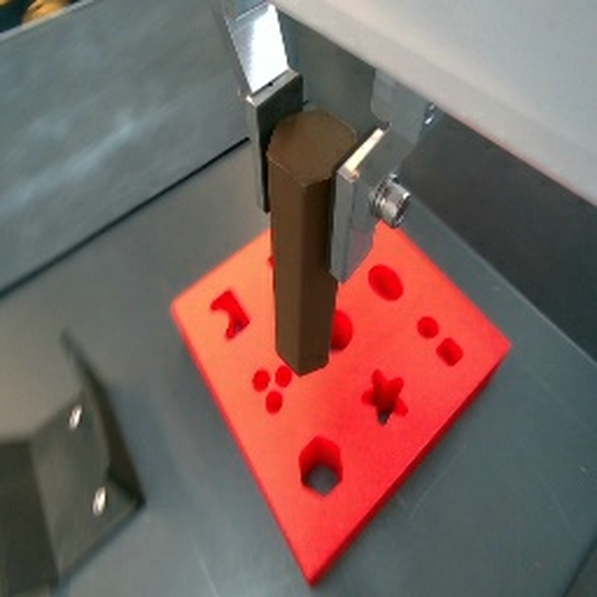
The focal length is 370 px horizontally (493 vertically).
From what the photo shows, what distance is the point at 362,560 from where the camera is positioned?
295 mm

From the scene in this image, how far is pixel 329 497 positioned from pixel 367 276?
0.545 ft

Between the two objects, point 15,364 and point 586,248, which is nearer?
point 586,248

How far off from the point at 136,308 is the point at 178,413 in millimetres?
123

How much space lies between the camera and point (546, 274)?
1.210 feet

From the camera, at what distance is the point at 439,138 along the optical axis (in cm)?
41.3

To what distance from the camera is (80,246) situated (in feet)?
1.59

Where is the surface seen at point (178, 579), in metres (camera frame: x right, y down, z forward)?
(-0.094, 0.174, 0.297)

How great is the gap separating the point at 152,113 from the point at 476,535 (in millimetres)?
532

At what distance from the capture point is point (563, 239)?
0.34 m

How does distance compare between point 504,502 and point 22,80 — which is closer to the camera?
point 504,502

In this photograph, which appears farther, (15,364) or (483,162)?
(15,364)

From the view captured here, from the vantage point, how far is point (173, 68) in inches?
20.26

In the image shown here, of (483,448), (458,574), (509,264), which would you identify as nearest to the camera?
(458,574)

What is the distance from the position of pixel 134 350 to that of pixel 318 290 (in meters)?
0.31

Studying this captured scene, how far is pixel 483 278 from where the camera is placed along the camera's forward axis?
416 millimetres

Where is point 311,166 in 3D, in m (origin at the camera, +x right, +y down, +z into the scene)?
(0.007, -0.033, 0.123)

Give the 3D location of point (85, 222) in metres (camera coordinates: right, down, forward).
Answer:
(-0.276, -0.076, 0.483)

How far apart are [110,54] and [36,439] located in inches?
14.67

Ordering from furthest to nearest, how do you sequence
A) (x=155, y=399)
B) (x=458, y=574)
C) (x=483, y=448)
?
(x=155, y=399), (x=483, y=448), (x=458, y=574)

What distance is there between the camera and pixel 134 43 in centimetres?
49.3

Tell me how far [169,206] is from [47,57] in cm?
19.7

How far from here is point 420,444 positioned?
0.940 feet
